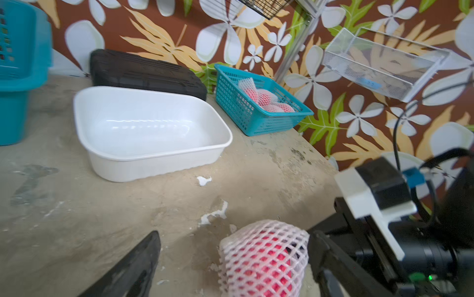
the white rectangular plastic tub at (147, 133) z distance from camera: 33.7 cm
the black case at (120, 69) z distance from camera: 33.7 cm
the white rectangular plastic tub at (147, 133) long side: 24.9 cm
